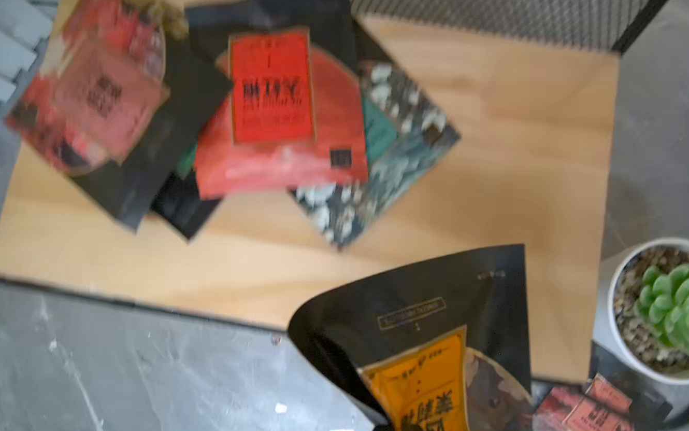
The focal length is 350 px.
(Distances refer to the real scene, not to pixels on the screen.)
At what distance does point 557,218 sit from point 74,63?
23.7cm

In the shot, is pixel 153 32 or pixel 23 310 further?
pixel 23 310

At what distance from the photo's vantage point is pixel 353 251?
6.47 inches

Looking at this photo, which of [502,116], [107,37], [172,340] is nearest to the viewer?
[502,116]

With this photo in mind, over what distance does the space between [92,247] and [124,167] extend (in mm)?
40

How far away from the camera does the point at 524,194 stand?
157 mm

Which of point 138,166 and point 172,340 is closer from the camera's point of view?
point 138,166

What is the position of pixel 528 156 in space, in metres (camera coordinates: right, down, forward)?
(0.089, -0.026, 0.159)

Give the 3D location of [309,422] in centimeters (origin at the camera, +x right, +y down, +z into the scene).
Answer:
(-3.0, 17.6, 31.1)

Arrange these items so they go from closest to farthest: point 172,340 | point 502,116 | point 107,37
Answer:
point 502,116 → point 107,37 → point 172,340

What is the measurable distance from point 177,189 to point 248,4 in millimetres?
89

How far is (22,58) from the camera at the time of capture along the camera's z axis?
16.02 inches

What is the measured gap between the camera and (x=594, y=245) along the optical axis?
14.8cm

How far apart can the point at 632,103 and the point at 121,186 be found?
1.376ft

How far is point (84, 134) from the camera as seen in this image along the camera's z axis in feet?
0.60

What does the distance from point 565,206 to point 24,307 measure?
0.47 meters

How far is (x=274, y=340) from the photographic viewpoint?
0.33m

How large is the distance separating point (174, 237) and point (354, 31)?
127 mm

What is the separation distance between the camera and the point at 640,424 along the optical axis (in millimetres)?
257

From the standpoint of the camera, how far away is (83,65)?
186 millimetres

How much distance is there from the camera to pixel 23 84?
0.41 metres

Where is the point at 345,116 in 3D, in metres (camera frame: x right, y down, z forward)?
(0.002, -0.043, 0.170)

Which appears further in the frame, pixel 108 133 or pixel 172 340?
pixel 172 340
